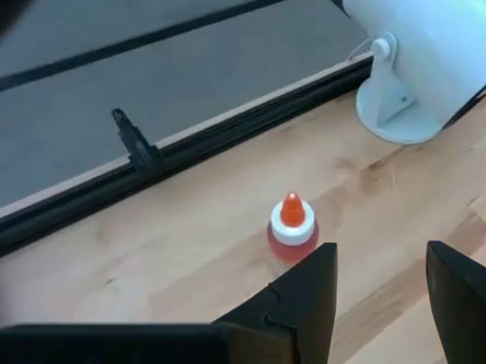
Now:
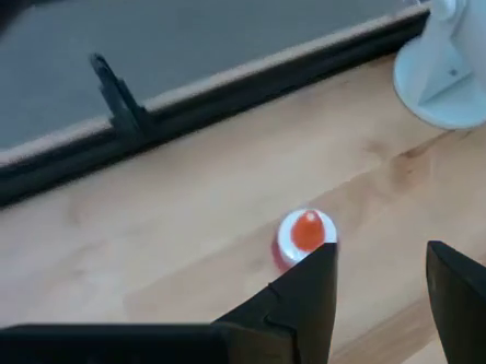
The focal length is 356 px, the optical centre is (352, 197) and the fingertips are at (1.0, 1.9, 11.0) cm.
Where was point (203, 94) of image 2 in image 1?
[202, 132]
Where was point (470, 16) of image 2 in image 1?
[402, 53]
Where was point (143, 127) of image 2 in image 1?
[156, 160]
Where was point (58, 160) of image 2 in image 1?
[90, 191]
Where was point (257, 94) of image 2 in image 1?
[246, 130]
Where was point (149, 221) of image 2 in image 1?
[163, 236]
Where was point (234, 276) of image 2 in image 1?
[236, 274]
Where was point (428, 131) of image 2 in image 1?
[387, 147]
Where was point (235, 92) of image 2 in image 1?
[228, 129]
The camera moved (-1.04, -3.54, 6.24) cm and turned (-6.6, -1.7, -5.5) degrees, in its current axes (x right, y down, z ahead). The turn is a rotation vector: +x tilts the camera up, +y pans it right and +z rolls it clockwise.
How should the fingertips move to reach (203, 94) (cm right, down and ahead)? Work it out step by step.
Match in image 1: (202, 132)
Lens distortion: small
With the camera's turn undone = (202, 132) rotated by (6.6, 1.7, 5.5) degrees = (219, 76)
Shift in y = 76 − 94 = -18 px
Pixels from centre = 76 − 197 = -121 px
Depth = (focal length × move down − pixels from centre × move ahead) / shift = (356 × (-3.54) − (-121) × 6.24) / (-18) = (-1260.24 − (-755.04)) / (-18) = -505.2 / (-18) = 28.1 cm
Right of the camera ≈ -11.9 cm
Down from the camera ≈ -8.2 cm
From the fingertips = (right, down, depth) − fingertips = (-11.9, -8.2, 28.1) − (1.0, 1.9, 11.0) = (-12.9, -10.1, 17.1) cm
Would closing now pinch that exact spot? no
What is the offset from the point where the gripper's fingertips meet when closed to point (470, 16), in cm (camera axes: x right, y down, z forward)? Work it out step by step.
Match in image 1: (402, 53)
Lens distortion: small
With the camera's turn undone = (402, 53) rotated by (6.6, 1.7, 5.5) degrees = (432, 8)
Shift in x = 432 − 470 = -38 px
Pixels from centre = 432 − 352 = 80 px
Depth = (focal length × move right − pixels from centre × move ahead) / shift = (356 × (-1.04) − 80 × 6.24) / (-38) = (-370.24 − 499.2) / (-38) = -869.44 / (-38) = 22.9 cm
Right of the camera ≈ 7.6 cm
Down from the camera ≈ -11.8 cm
From the fingertips = (right, down, depth) − fingertips = (7.6, -11.8, 22.9) − (1.0, 1.9, 11.0) = (6.6, -13.7, 11.9) cm
Would closing now pinch that exact spot? no
